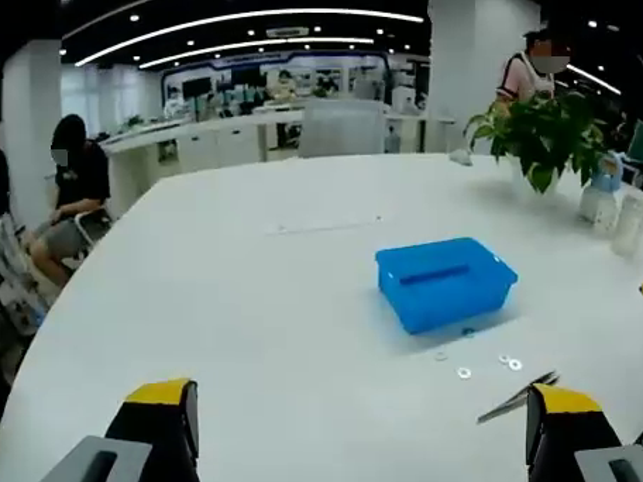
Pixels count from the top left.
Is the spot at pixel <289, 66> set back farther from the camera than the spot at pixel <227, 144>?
Yes
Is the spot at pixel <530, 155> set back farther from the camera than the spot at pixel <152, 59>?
No
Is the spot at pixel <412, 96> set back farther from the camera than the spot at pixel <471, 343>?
Yes
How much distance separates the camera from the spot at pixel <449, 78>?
About 9.1 ft
